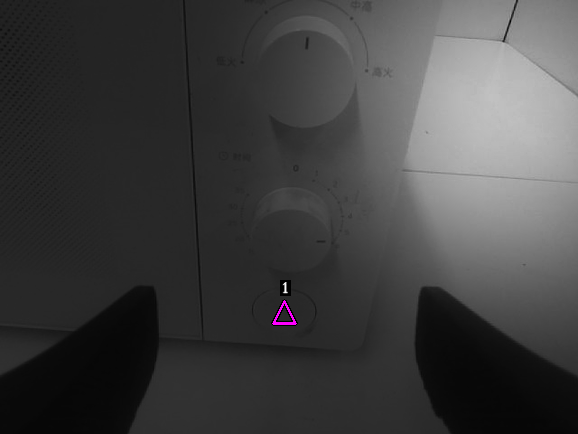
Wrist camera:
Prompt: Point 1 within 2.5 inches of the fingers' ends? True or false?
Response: false

